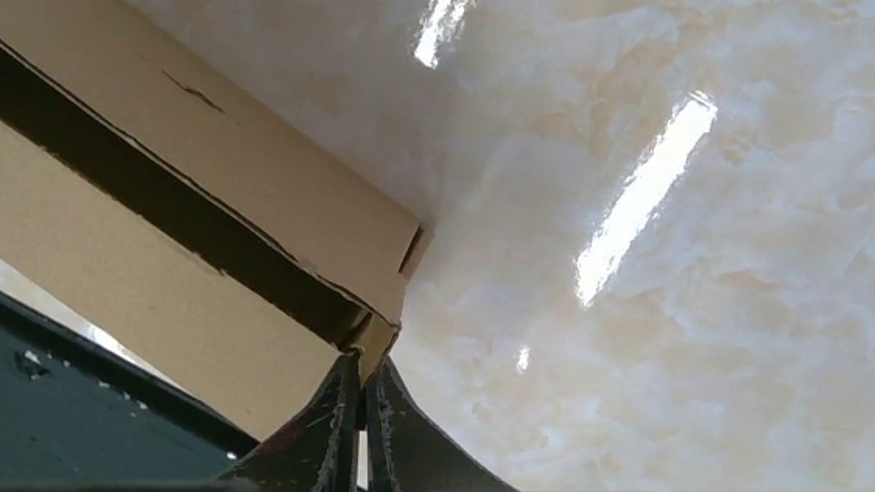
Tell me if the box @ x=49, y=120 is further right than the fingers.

Nope

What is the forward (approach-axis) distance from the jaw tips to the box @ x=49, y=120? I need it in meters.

0.053 m

